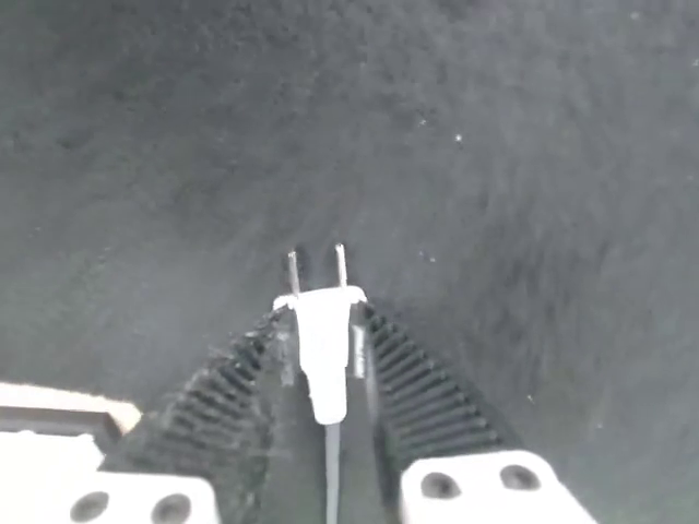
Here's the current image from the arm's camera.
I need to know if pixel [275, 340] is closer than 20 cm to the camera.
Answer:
Yep
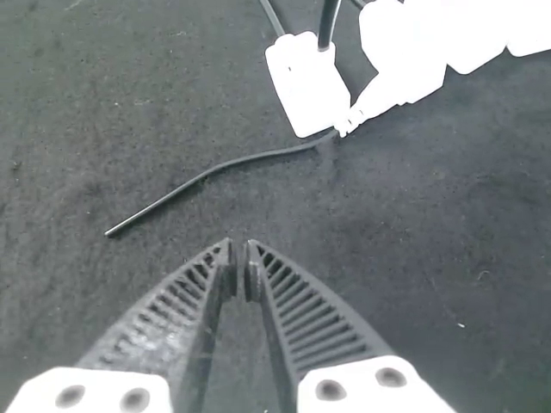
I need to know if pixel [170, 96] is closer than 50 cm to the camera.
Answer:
Yep
